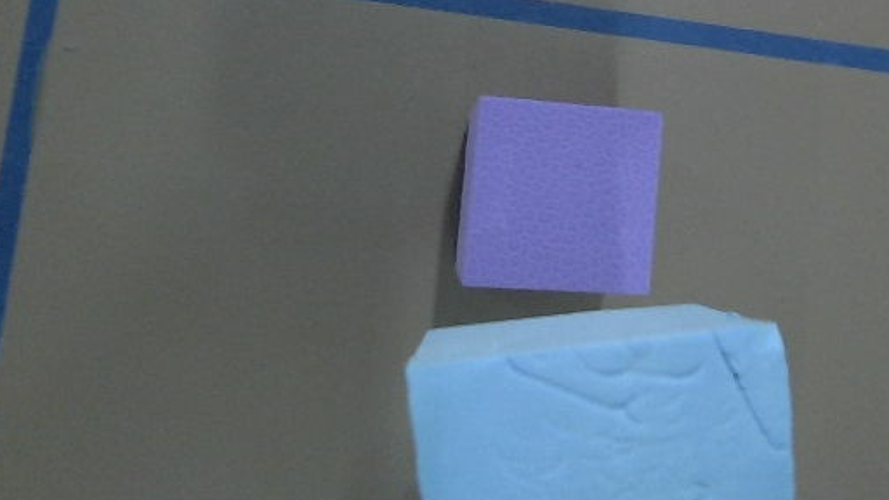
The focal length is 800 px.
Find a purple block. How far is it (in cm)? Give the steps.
Position in the image: (559, 193)
Opposite edges: (463, 190), (656, 204)
Size in pixels = sqrt((656 - 463)^2 + (204 - 190)^2) = 194 px
Real size ≈ 6.3 cm
Distance = focal length * real size / size in pixels = 800 * 6.3 / 194 = 26.0 cm
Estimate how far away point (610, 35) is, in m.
0.323
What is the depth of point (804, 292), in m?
0.333
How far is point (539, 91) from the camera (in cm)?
31.9
